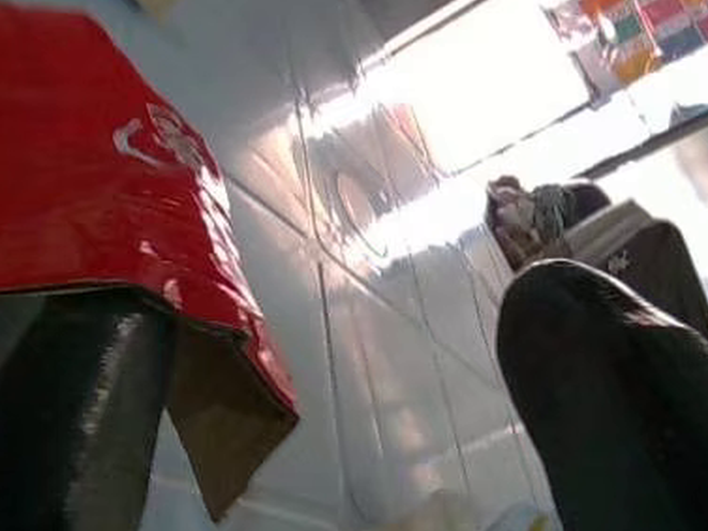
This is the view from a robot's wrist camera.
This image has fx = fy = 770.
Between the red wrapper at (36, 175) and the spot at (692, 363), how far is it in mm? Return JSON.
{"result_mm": 94}
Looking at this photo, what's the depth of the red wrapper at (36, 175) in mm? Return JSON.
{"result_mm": 115}
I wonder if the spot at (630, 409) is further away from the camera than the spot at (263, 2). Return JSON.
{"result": false}
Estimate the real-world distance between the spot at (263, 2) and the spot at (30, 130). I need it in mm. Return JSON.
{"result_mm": 320}
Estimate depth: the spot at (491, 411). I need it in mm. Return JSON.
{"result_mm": 438}
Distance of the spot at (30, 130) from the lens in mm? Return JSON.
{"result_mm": 123}
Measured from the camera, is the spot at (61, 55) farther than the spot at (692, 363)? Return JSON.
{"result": true}
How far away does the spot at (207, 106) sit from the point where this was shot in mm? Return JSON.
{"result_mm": 277}
